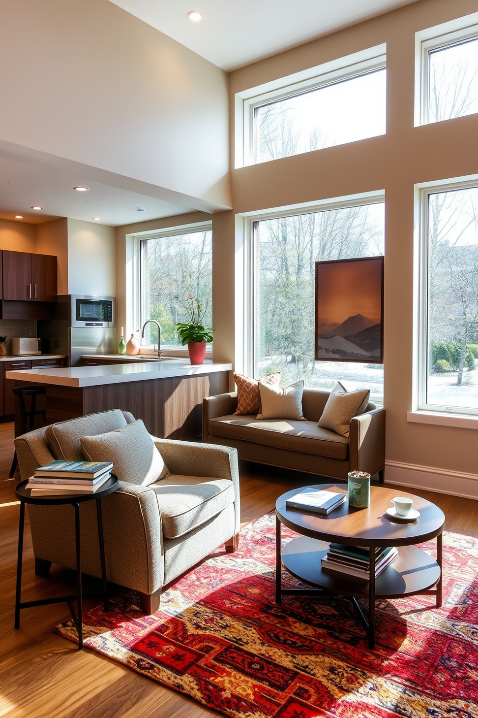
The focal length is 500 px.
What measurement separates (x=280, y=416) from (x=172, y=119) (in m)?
2.70

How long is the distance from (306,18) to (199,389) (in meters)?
3.29

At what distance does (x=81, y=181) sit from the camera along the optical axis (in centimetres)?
494

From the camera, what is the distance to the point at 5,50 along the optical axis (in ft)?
9.86

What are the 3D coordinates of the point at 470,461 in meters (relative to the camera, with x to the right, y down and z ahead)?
(1.70, 0.75, 3.67)

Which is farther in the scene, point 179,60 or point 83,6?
point 179,60

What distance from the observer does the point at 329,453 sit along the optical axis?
363 cm

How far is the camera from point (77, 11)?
3.43 meters

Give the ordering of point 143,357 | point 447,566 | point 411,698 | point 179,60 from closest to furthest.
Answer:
point 411,698
point 447,566
point 179,60
point 143,357

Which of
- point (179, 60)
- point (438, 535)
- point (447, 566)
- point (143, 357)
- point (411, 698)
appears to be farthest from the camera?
point (143, 357)

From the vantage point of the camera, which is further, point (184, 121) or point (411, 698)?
point (184, 121)

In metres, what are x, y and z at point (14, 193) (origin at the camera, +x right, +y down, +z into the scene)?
(-2.49, -1.83, 5.52)

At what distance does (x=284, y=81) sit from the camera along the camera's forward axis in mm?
4672

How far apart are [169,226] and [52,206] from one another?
1.42m

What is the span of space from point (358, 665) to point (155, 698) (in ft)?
2.41

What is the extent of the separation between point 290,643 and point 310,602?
0.34m

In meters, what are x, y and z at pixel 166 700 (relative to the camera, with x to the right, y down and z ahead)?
(-0.24, 1.15, 1.69)

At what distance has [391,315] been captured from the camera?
4.00m

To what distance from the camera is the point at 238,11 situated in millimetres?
3908

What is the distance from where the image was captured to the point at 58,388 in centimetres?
384

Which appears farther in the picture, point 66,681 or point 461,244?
point 461,244

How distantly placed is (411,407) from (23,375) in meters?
3.08

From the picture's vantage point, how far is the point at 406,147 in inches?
152
